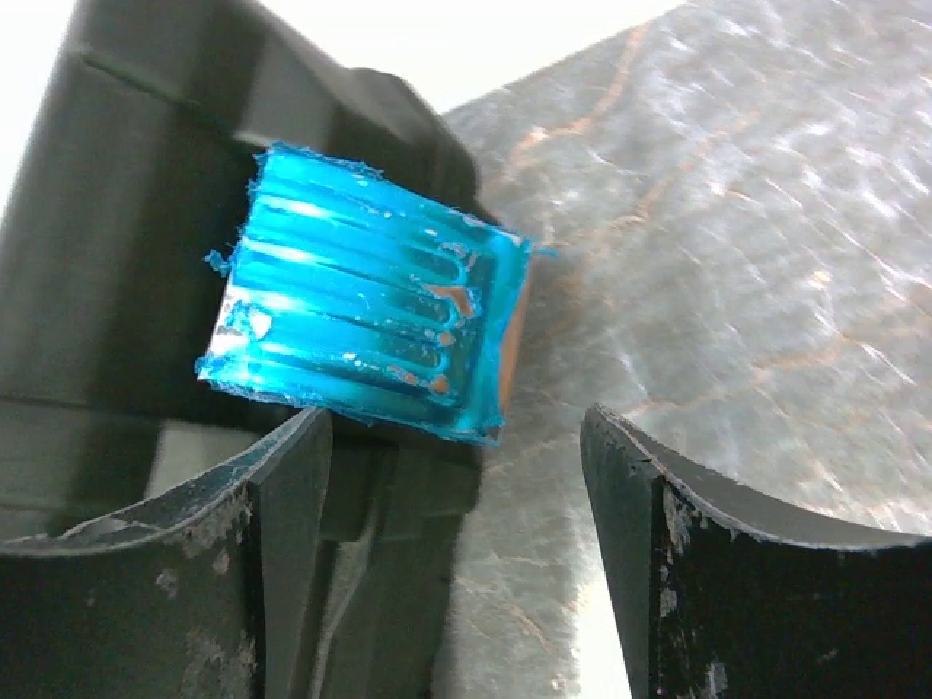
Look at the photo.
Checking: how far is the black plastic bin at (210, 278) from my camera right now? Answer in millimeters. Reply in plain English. Looking through the camera, the black plastic bin at (210, 278) is about 154 mm away.
